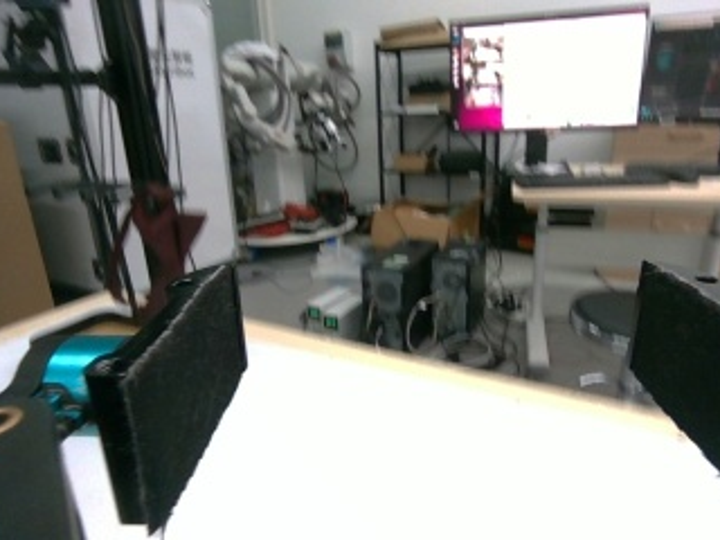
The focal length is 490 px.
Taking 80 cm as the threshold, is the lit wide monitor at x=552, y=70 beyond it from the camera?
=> Yes
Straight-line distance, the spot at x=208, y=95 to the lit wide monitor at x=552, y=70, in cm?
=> Straight line: 173.3 cm.
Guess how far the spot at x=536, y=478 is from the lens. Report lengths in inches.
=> About 13.9 in from the camera.
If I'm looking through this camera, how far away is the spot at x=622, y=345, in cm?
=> Approximately 100.2 cm.
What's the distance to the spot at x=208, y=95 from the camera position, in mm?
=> Approximately 2545 mm.
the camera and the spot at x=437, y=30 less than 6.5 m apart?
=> Yes
